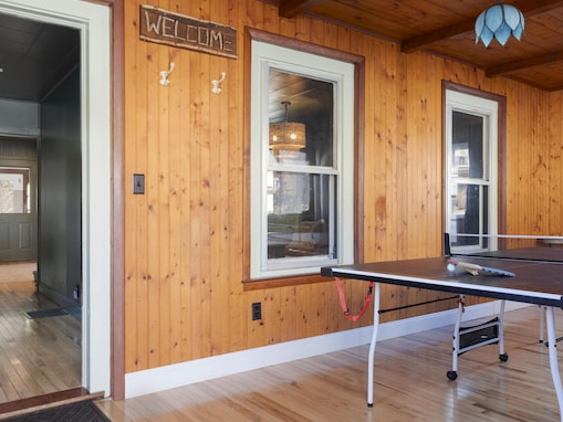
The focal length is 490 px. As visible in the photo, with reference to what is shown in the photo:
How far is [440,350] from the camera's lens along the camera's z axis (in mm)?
3762

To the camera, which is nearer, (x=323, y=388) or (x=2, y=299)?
(x=323, y=388)

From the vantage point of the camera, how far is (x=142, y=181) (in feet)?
9.62

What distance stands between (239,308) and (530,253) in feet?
6.82

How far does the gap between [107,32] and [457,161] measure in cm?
353

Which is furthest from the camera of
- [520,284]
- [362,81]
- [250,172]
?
[362,81]

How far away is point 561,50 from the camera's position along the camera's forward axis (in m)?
4.50

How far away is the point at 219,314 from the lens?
10.6 ft

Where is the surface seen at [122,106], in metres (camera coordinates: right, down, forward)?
(-0.91, -0.60, 2.87)

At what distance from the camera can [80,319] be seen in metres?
4.86

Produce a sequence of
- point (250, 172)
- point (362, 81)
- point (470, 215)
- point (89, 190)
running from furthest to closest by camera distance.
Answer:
1. point (470, 215)
2. point (362, 81)
3. point (250, 172)
4. point (89, 190)

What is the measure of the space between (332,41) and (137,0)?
1.53 metres

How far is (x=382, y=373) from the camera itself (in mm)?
3230

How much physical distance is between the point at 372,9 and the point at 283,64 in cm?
79

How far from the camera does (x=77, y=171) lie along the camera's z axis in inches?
205

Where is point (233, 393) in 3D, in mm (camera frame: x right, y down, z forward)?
(-279, 1080, 2916)

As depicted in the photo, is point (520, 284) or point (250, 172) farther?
point (250, 172)

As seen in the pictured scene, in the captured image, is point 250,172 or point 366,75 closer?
point 250,172

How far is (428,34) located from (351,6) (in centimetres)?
88

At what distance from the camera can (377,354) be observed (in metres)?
3.70

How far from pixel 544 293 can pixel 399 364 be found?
6.06 feet

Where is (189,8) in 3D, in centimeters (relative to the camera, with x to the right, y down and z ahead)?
(-57, -127, 312)

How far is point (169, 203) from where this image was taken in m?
3.04
